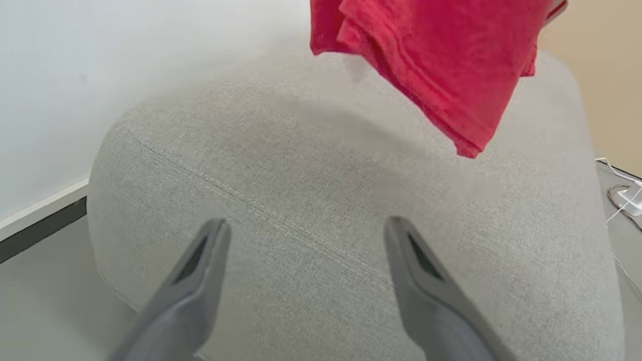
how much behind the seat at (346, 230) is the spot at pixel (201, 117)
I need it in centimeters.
~6.6 cm.
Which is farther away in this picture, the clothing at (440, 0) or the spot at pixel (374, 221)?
The spot at pixel (374, 221).
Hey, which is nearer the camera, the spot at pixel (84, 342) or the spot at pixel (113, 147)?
The spot at pixel (113, 147).
